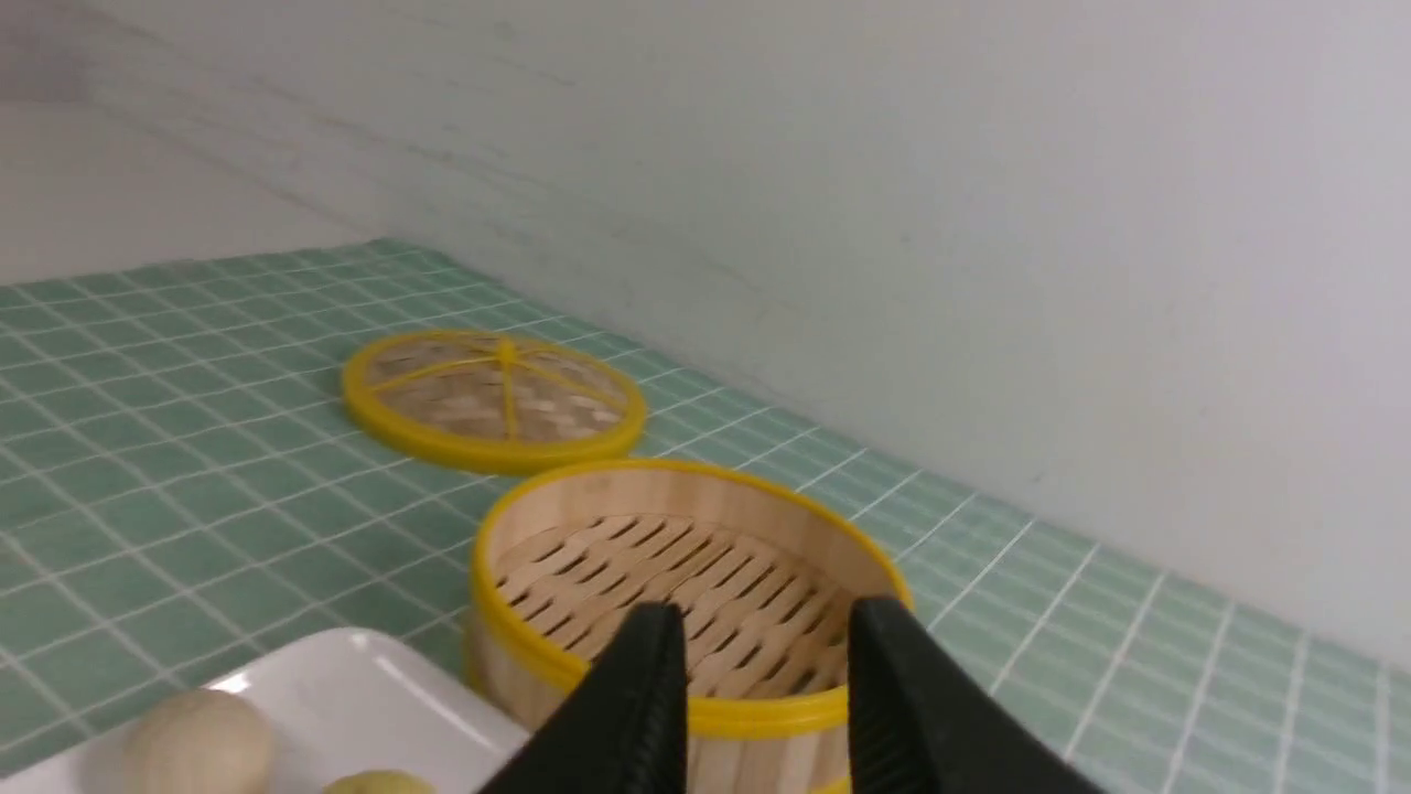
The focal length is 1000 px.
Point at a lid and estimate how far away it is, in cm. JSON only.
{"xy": [492, 404], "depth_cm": 71.6}
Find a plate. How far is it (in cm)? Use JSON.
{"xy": [365, 707], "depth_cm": 44.6}
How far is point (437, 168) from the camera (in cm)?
105.9
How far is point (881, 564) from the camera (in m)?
0.546
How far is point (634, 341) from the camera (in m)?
0.969
